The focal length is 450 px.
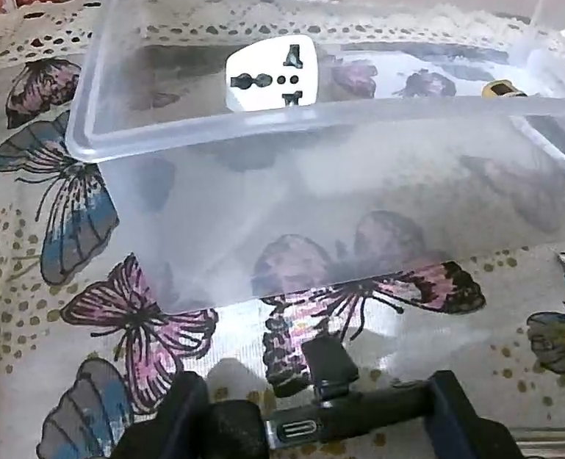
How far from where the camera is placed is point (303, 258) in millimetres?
131

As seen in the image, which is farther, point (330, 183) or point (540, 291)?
point (540, 291)

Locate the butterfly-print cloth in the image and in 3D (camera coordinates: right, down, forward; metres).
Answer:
(141, 322), at (-0.045, 0.029, 0.138)

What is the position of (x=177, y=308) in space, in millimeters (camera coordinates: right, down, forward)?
(-33, 24, 137)

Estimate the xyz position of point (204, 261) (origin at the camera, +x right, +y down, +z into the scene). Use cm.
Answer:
(-2.1, 0.9, 12.1)

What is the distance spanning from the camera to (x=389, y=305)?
14.5 cm

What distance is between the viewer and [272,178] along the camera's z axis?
3.99 inches

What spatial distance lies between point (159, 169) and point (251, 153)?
0.064 feet

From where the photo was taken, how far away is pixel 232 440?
0.097 m

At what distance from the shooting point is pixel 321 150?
98 mm

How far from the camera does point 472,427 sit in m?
0.083

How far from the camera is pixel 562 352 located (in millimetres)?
134

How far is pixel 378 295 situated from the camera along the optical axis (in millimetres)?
146

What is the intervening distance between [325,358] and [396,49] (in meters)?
0.211

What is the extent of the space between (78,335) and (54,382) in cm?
1.8

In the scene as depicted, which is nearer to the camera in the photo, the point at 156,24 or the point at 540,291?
the point at 540,291

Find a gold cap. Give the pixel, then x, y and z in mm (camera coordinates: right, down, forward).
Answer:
[552,127], at (74, -30, 108)

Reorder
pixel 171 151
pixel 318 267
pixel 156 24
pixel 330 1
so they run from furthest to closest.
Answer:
pixel 330 1
pixel 156 24
pixel 318 267
pixel 171 151

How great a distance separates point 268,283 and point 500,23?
10.09 inches
